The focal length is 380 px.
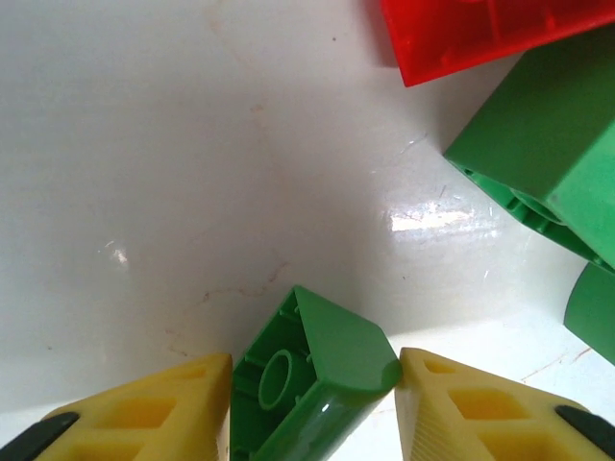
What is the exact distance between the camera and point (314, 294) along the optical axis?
0.095 meters

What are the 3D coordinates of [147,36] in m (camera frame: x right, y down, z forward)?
(-0.029, -0.035, 0.067)

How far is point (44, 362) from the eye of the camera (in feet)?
0.294

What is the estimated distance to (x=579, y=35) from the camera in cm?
6.9

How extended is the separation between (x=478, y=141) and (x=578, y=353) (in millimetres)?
93

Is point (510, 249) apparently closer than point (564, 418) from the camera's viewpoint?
No

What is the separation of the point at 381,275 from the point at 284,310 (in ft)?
0.087

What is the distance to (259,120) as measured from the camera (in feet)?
0.251

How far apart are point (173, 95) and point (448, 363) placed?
79mm

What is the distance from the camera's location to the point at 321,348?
0.077m

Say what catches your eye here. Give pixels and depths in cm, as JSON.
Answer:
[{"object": "white table", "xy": [191, 144], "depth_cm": 7.6}, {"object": "small green plastic brick", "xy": [317, 370], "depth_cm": 7.2}, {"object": "red brick", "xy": [480, 34], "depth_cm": 6.3}]

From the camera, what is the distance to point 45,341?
0.287 ft

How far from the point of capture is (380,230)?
92 millimetres

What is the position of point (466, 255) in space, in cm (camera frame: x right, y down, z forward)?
(4.2, 0.7, 10.0)

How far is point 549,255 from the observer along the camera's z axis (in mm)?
105

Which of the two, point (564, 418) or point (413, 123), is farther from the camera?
point (413, 123)

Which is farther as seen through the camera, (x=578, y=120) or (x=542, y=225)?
(x=542, y=225)
